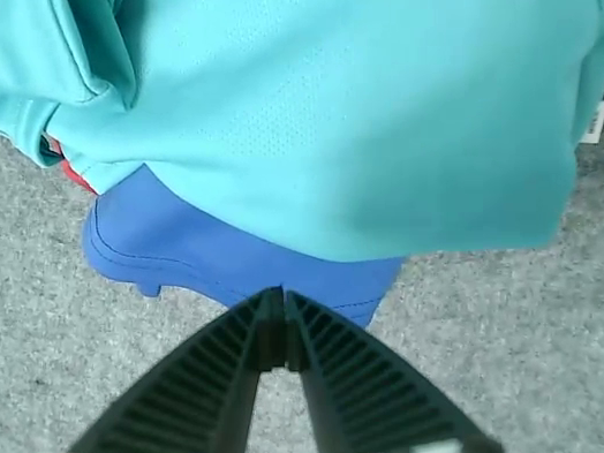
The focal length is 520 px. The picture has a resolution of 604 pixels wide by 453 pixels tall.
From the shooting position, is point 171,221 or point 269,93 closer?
point 269,93

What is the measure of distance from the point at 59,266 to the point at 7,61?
15.0cm

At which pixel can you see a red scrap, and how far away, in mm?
(69, 172), 233 mm

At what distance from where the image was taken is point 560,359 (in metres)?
0.222

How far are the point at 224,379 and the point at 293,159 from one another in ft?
0.230

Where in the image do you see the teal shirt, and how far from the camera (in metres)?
[329,85], 0.140 metres

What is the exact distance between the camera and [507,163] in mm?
141

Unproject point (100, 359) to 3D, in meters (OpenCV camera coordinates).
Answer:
(-0.107, 0.071, 0.284)

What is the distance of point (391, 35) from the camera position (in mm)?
133

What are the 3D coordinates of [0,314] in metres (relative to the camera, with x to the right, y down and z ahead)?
(-0.167, 0.049, 0.296)

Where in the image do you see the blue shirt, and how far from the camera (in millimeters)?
[352, 108], 141 millimeters

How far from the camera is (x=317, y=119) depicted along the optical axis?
0.143 m

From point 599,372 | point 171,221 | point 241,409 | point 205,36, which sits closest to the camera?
point 241,409

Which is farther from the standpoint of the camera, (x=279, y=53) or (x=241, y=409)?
(x=279, y=53)

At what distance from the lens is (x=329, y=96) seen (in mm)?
141

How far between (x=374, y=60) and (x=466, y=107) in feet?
0.090

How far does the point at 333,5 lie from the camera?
135mm

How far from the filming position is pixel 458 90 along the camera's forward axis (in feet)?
0.442

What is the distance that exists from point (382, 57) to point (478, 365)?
15.5cm

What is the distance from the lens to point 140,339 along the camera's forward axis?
0.906ft
